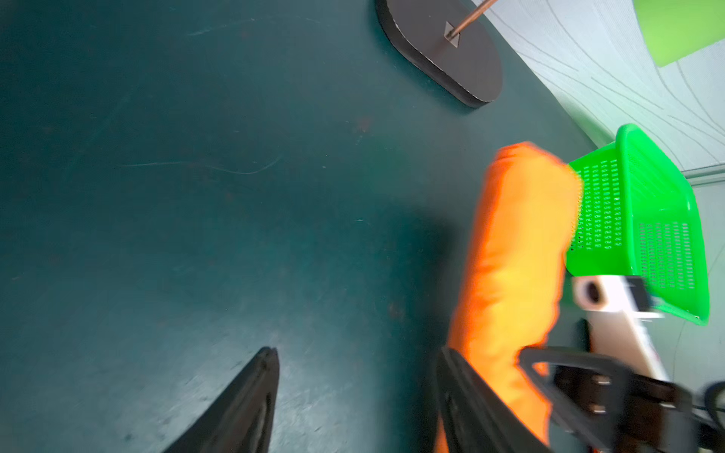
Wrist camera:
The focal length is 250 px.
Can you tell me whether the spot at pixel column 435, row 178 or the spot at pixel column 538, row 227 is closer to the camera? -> the spot at pixel column 538, row 227
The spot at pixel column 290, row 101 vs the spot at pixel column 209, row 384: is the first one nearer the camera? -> no
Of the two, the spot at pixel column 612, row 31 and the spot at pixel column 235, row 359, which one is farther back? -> the spot at pixel column 612, row 31
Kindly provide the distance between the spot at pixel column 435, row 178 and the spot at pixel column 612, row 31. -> 40.3 centimeters
